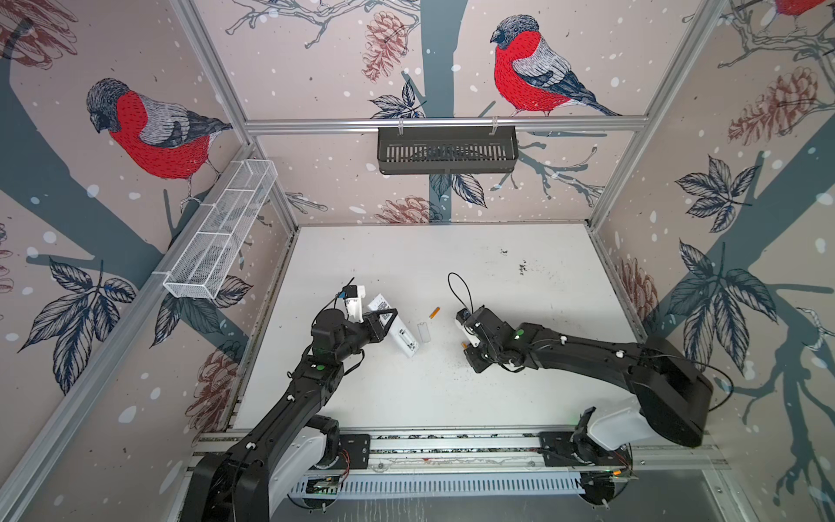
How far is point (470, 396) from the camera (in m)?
0.835
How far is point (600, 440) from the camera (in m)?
0.615
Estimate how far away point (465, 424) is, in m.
0.792
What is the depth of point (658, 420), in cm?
45.0
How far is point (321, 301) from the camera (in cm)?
61.0
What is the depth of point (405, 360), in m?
0.899
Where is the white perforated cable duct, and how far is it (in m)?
(443, 482), 0.712 m
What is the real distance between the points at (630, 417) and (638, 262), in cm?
64.6
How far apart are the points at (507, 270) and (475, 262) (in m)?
0.113
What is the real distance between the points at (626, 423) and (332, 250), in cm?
100.0
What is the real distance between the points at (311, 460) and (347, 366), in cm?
18.0
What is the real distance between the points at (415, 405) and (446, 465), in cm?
15.1
